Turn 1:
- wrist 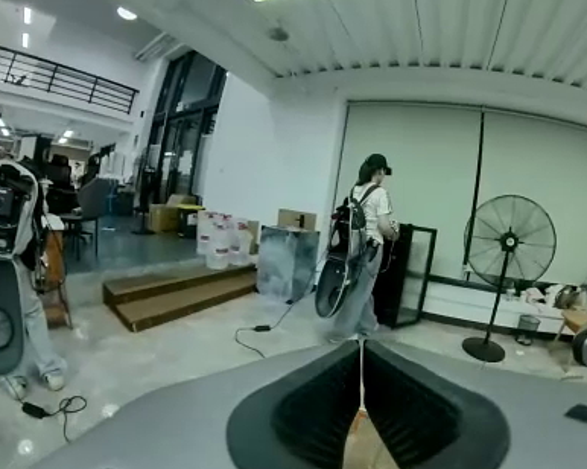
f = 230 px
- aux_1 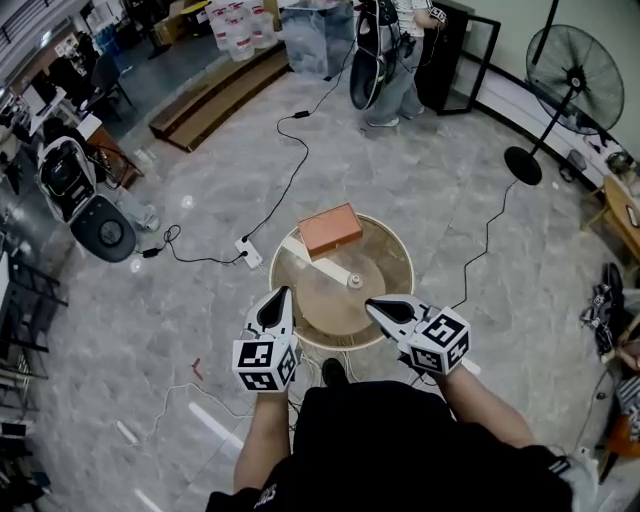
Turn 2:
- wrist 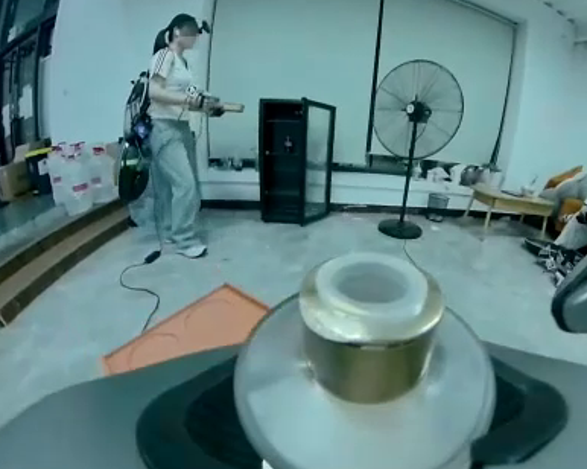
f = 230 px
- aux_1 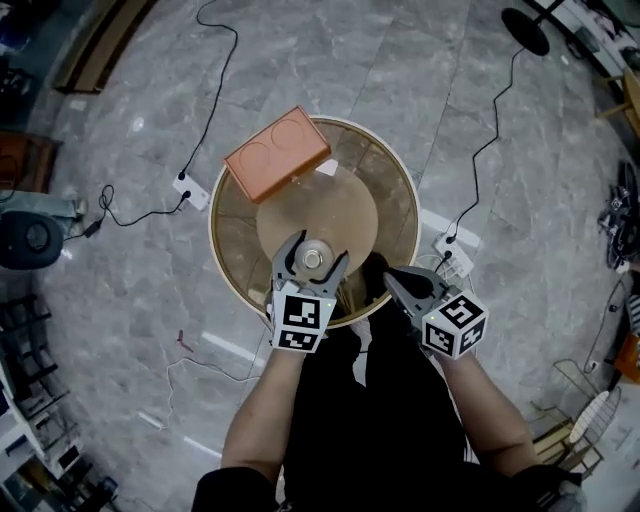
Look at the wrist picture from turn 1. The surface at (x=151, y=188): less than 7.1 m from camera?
yep

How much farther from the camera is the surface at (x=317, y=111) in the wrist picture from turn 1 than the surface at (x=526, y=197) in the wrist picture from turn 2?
1.4 m

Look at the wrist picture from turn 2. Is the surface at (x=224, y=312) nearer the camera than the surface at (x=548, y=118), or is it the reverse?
the surface at (x=224, y=312)

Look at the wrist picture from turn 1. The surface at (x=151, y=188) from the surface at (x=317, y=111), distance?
4.5 m

